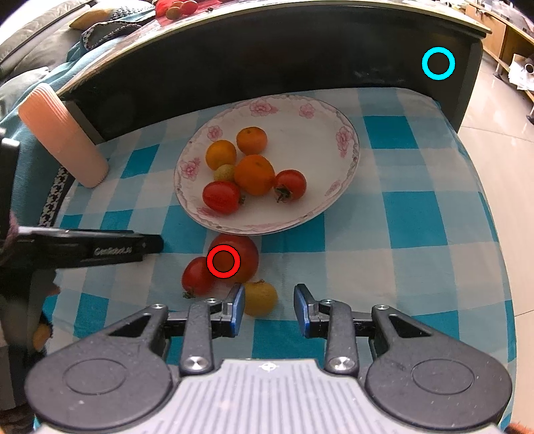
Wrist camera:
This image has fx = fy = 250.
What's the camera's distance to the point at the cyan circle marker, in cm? 20.8 cm.
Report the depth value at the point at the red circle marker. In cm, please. 18.5 cm.
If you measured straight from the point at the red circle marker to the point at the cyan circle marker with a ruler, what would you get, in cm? 35.3 cm.
